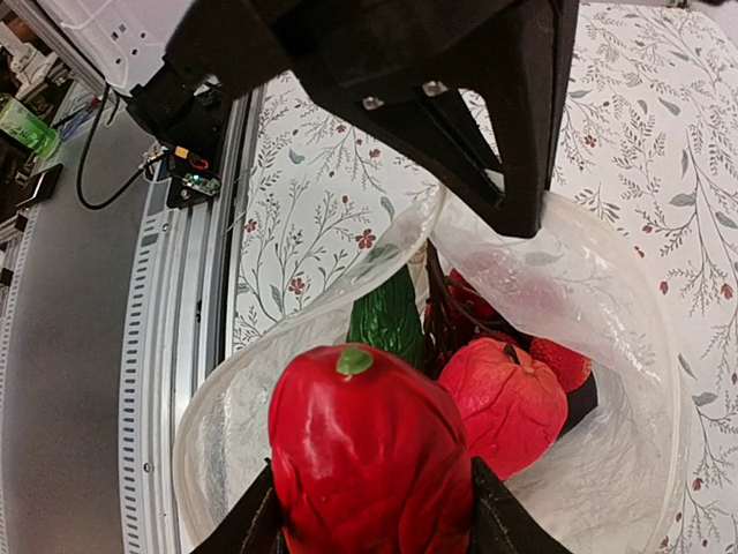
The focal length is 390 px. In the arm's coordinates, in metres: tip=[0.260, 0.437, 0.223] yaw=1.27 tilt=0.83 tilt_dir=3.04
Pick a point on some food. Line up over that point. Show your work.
Food: pixel (373, 462)
Spot straight below the gripper: (375, 475)
Offset right in the image ≈ 0.005 m
Offset up in the image ≈ 0.007 m
Image right, in the arm's axes = (cos(yaw), sin(yaw)) = (cos(1.27), sin(1.27)) = (0.296, 0.955)
Image up, in the arm's axes = (-sin(yaw), cos(yaw)) = (-0.955, 0.296)
Move = offset right · image right + offset up · image up = 0.005 · (0.296, 0.955) + 0.007 · (-0.955, 0.296) = (-0.005, 0.007) m
Target = tip + move = (0.260, 0.437) + (-0.005, 0.007) = (0.255, 0.444) m
Length of the move = √((-0.005)² + 0.007²) = 0.009 m
Lined up already (within 0.02 m)? 0.009 < 0.02, so yes
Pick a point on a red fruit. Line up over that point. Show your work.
Red fruit: pixel (509, 395)
Spot straight below the gripper: (375, 475)
Offset right in the image ≈ 0.043 m
Offset up in the image ≈ 0.022 m
Image right, in the arm's axes = (cos(yaw), sin(yaw)) = (cos(1.27), sin(1.27)) = (0.296, 0.955)
Image up, in the arm's axes = (-sin(yaw), cos(yaw)) = (-0.955, 0.296)
Move = offset right · image right + offset up · image up = 0.043 · (0.296, 0.955) + 0.022 · (-0.955, 0.296) = (-0.008, 0.048) m
Target = tip + move = (0.260, 0.437) + (-0.008, 0.048) = (0.252, 0.485) m
Length of the move = √((-0.008)² + 0.048²) = 0.049 m
Lined up already (within 0.02 m)? 0.049 ≥ 0.02, so no
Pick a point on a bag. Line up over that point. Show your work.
Bag: pixel (567, 285)
Spot straight below the gripper: (375, 475)
Offset right in the image ≈ 0.060 m
Offset up in the image ≈ 0.052 m
Image right, in the arm's axes = (cos(yaw), sin(yaw)) = (cos(1.27), sin(1.27)) = (0.296, 0.955)
Image up, in the arm's axes = (-sin(yaw), cos(yaw)) = (-0.955, 0.296)
Move = offset right · image right + offset up · image up = 0.060 · (0.296, 0.955) + 0.052 · (-0.955, 0.296) = (-0.032, 0.073) m
Target = tip + move = (0.260, 0.437) + (-0.032, 0.073) = (0.228, 0.510) m
Length of the move = √((-0.032)² + 0.073²) = 0.080 m
Lined up already (within 0.02 m)? 0.080 ≥ 0.02, so no
